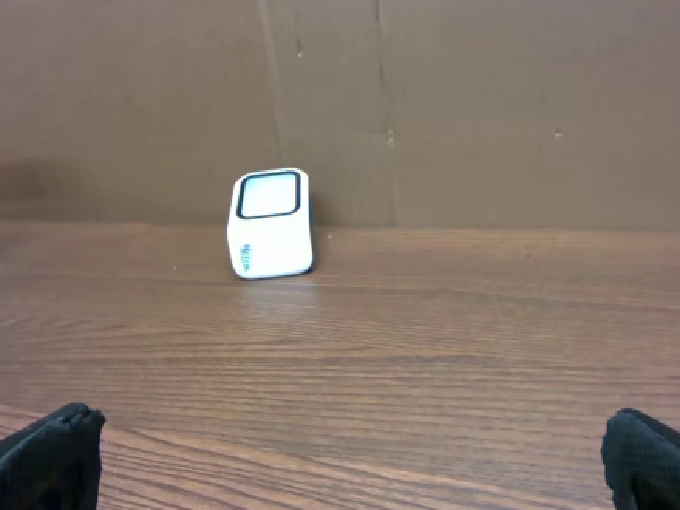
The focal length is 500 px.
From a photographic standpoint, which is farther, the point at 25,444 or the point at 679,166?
the point at 679,166

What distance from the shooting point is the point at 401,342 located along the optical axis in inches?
16.78

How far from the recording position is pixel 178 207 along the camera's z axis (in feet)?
2.53

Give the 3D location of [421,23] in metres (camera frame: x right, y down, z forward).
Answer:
(0.089, -0.251, 0.536)

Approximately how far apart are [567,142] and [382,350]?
0.32 m

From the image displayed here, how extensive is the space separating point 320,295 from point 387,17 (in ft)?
1.03

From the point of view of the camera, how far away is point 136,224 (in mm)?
782

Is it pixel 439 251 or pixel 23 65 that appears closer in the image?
pixel 439 251

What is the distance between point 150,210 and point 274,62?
326mm

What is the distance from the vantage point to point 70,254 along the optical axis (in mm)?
702

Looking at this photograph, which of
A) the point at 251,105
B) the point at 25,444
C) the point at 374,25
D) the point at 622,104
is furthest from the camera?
the point at 251,105

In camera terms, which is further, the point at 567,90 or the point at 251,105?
the point at 251,105

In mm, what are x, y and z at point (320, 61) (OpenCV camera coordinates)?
(-22, -230, 592)

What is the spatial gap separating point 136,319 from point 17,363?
0.11 meters

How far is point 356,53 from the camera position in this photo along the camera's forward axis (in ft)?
1.88

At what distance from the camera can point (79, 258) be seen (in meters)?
0.68

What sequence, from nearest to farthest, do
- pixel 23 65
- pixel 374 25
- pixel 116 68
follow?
1. pixel 374 25
2. pixel 116 68
3. pixel 23 65

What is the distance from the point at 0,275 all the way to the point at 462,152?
606 mm

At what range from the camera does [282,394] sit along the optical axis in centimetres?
38.8

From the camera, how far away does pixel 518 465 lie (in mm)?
299

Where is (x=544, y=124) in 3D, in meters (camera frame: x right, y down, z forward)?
(0.227, -0.144, 0.540)

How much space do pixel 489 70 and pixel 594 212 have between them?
0.20m

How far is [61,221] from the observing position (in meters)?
0.87
